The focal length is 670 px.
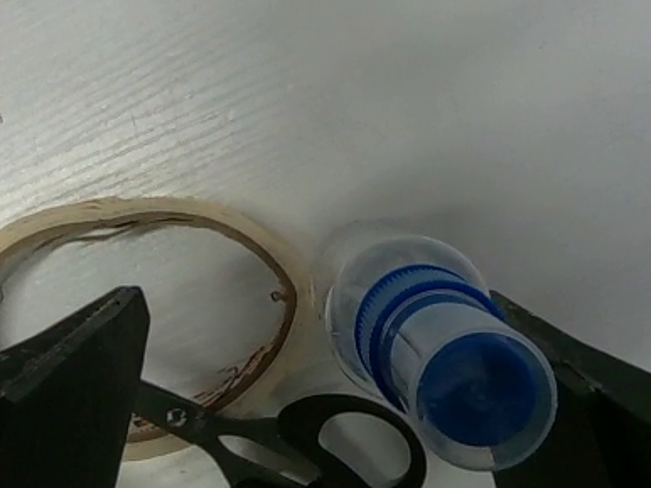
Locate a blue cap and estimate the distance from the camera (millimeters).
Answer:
(444, 360), 83 millimeters

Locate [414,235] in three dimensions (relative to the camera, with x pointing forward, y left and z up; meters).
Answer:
(0.191, -0.025, 0.003)

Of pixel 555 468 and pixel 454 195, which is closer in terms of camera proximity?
pixel 555 468

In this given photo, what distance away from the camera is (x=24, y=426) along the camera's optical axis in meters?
0.09

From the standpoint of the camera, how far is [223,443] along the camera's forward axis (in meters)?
0.18

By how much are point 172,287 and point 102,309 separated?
0.195 ft

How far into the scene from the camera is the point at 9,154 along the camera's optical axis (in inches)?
7.22

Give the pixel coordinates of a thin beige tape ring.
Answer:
[123,210]

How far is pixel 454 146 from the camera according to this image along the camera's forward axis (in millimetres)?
194

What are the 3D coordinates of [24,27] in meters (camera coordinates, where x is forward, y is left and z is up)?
(0.180, 0.085, 0.061)

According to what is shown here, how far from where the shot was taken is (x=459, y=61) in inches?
7.55

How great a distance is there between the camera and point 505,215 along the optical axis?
0.20 meters

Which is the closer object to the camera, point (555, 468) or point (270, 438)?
point (555, 468)

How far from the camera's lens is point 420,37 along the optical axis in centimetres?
19.0

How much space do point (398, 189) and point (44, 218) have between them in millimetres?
99

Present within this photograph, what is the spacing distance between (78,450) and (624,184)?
0.17 m

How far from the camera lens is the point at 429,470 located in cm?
20.1

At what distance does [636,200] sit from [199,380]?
13.9cm
